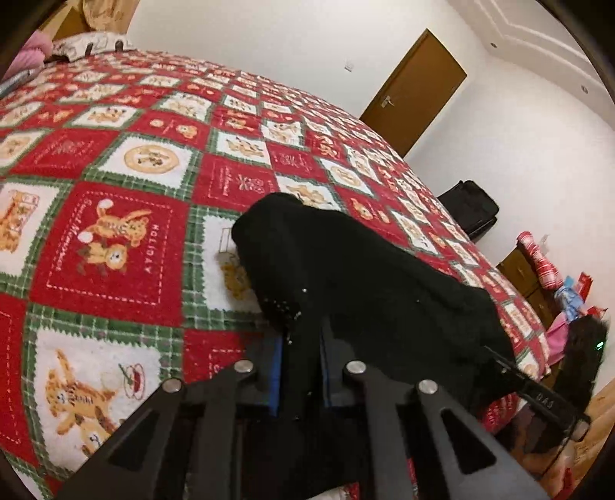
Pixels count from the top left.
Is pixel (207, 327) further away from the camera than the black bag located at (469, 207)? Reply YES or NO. NO
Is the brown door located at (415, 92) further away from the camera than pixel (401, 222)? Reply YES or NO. YES
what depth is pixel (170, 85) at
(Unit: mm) About 307mm from the camera.
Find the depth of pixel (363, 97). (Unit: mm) Its depth is about 1968mm.
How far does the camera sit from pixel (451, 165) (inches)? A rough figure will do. It's 82in away.
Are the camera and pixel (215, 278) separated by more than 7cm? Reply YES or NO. YES
